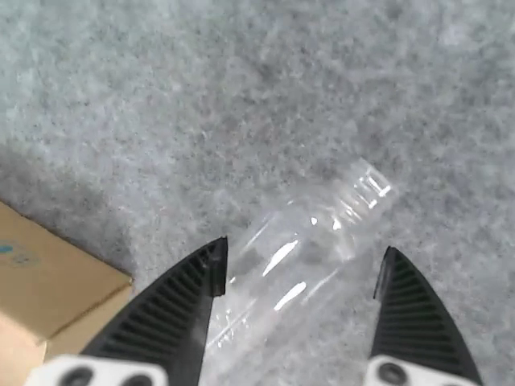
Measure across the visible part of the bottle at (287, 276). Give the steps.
Actual size: about 4.2 cm
Endpoints: (243, 233), (312, 300)
Size in the image = sqrt((312 - 243)^2 + (300 - 233)^2) = 96 px
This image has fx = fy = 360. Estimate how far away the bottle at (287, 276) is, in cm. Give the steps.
Distance = focal length * actual size / size in the image = 360 * 4.2 / 96 = 15.8 cm
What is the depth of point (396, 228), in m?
0.144
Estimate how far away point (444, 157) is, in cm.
13.6
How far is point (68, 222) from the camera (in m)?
0.186
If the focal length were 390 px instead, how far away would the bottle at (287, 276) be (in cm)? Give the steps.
Distance = focal length * actual size / size in the image = 390 * 4.2 / 96 = 17.1 cm
